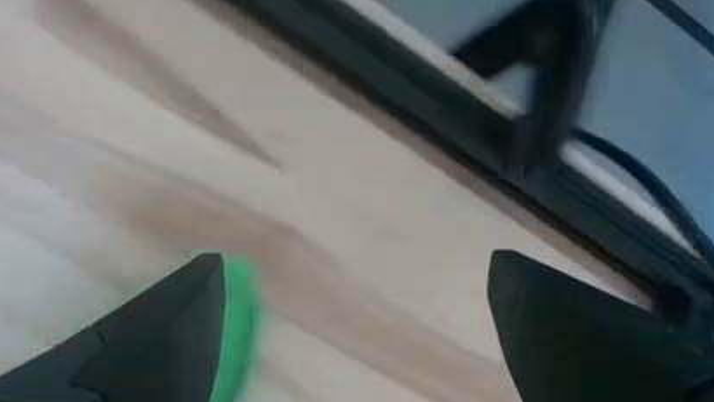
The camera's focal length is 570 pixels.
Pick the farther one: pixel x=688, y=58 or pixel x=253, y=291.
pixel x=688, y=58
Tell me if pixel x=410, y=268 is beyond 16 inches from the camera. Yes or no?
No
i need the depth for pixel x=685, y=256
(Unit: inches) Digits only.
10.8
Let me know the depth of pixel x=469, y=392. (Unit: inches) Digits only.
9.2
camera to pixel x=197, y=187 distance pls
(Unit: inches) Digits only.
7.9
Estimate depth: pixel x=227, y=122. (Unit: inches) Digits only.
8.3
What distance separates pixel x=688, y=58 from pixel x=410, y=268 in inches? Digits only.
73.7
